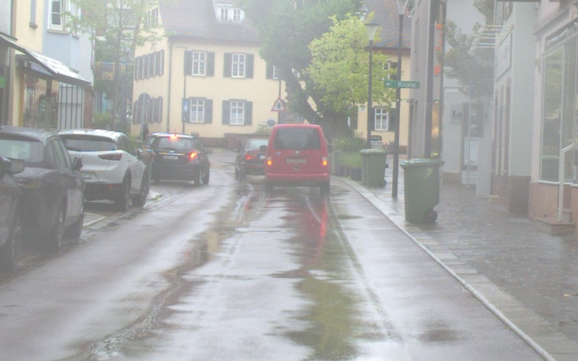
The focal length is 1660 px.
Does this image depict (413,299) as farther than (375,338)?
Yes

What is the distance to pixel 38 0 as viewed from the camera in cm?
4724

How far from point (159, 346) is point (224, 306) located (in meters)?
3.23

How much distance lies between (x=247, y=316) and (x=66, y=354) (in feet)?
9.78

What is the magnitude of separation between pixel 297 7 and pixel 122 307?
55.8m

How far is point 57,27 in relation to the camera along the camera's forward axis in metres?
51.3

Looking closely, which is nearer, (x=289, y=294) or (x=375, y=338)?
(x=375, y=338)

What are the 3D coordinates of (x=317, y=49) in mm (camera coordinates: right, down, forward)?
(1204, -5471, 69751)

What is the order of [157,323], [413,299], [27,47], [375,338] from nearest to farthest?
[375,338]
[157,323]
[413,299]
[27,47]

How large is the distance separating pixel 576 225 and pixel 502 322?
34.8 feet

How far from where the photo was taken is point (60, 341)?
1206cm

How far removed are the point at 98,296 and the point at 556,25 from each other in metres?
15.5

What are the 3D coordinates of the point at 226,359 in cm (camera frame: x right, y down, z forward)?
(-42, 119, 1117)

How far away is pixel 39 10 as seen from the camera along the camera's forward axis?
156 ft

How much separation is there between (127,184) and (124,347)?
19503 millimetres

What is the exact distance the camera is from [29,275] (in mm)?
18095

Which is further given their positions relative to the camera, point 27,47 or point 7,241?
point 27,47

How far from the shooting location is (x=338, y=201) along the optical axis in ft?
142

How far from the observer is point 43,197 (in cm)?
2074

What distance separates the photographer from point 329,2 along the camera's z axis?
7542 centimetres

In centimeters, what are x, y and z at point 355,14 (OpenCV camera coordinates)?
(274, -684, 6885)

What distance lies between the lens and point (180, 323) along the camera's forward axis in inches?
528

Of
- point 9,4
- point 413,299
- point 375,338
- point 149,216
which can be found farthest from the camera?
point 9,4
